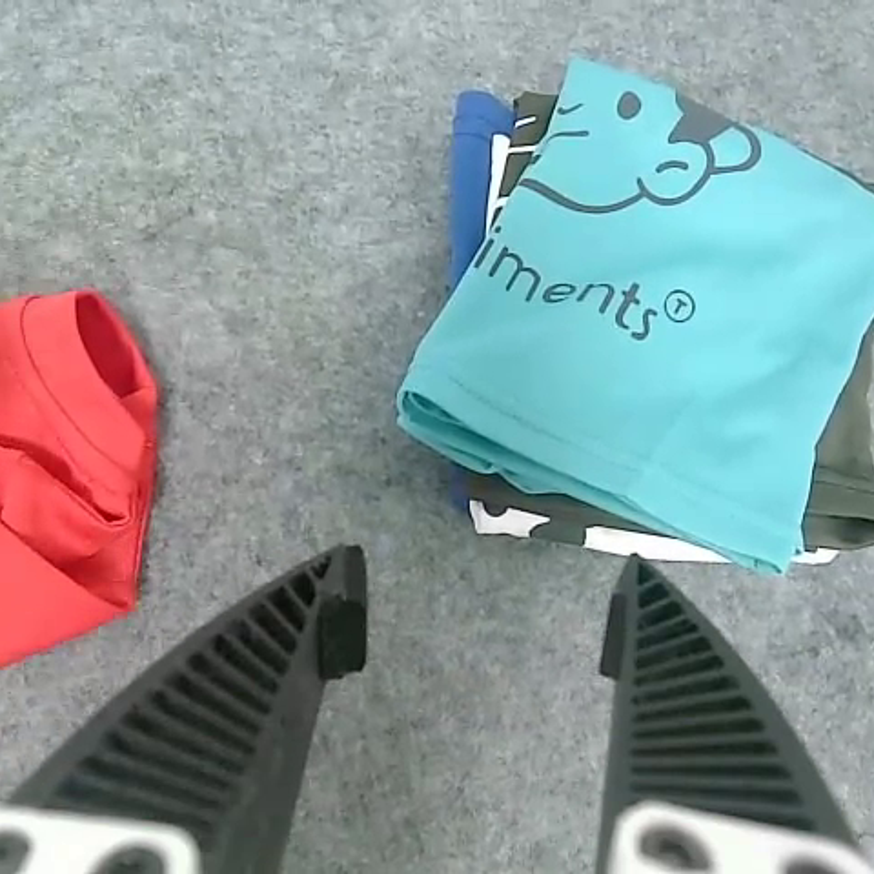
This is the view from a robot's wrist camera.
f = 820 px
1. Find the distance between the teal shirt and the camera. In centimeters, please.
The camera is 28.5 cm from the teal shirt.
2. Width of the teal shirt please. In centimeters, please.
Around 13.3 cm across.
